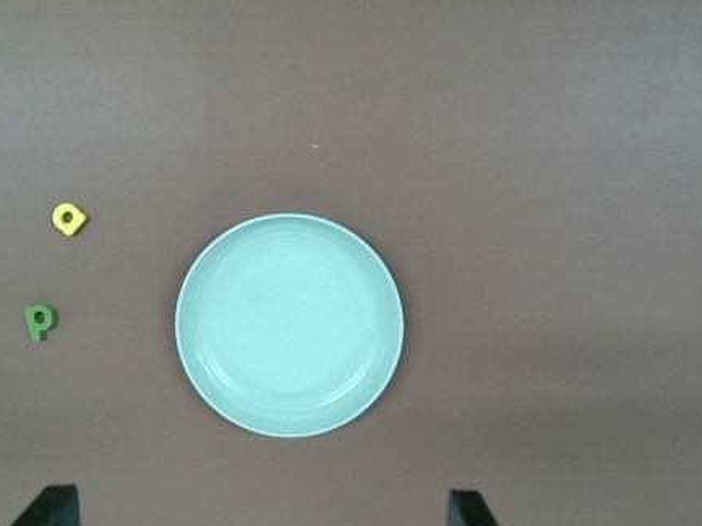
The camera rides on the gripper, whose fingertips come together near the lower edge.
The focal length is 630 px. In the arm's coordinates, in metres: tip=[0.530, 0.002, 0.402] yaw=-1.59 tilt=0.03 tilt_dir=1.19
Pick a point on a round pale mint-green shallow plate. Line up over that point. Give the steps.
Round pale mint-green shallow plate: pixel (291, 312)
Spot straight below the gripper: (307, 295)
Error right in the picture ≈ -0.016 m
Error up in the picture ≈ -0.016 m
Picture right, in the arm's axes = (cos(yaw), sin(yaw)) = (cos(-1.59), sin(-1.59)) = (-0.019, -1.000)
Picture up, in the arm's axes = (-sin(yaw), cos(yaw)) = (1.000, -0.019)
Move = error right × picture right + error up × picture up = -0.016 × (-0.019, -1.000) + (-0.016) × (1.000, -0.019) = (-0.016, 0.016) m
New position = tip + move = (0.530, 0.002) + (-0.016, 0.016) = (0.514, 0.018) m
Length of the move = √((-0.016)² + 0.016²) = 0.023 m
Lined up to begin with (within 0.02 m)? 0.023 ≥ 0.02, so no
